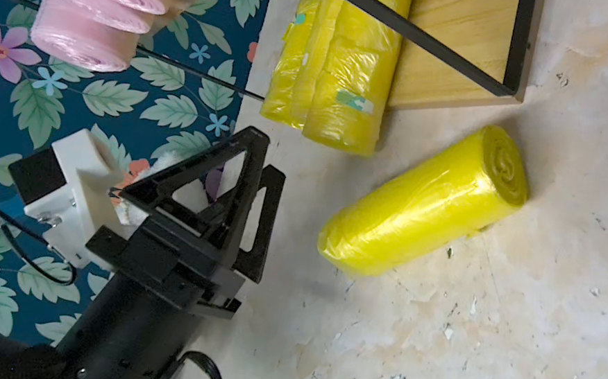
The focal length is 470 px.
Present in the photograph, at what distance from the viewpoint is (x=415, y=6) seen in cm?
37.3

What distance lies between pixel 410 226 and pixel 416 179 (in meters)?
0.026

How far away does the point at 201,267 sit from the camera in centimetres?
26.2

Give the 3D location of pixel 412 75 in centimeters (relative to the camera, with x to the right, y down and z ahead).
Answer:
(8.6, -8.4, 35.3)

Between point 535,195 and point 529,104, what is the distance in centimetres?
5.5

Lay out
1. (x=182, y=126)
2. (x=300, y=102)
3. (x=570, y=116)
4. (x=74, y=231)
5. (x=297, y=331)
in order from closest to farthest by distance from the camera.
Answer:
(x=570, y=116)
(x=74, y=231)
(x=300, y=102)
(x=297, y=331)
(x=182, y=126)

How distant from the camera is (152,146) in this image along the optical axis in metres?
0.750

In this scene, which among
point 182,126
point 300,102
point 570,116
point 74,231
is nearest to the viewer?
point 570,116

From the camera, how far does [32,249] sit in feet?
2.288

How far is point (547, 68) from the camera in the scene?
0.820 ft

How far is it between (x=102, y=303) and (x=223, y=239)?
7.1 cm

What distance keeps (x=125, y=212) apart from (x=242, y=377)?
252 millimetres

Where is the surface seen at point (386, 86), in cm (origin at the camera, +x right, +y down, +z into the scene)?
(6.5, -7.5, 35.7)

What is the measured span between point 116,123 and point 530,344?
638mm

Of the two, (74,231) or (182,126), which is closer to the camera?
(74,231)

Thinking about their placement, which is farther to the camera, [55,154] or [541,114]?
[55,154]

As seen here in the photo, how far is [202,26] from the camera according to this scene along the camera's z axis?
0.767 m

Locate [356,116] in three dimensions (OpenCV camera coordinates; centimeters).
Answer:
(4.2, -5.2, 35.0)

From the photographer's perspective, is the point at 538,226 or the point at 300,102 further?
the point at 300,102

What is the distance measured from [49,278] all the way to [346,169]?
45.8 cm

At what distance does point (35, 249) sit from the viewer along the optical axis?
0.700 meters

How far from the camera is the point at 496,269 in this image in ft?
0.827

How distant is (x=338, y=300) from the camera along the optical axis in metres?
0.385
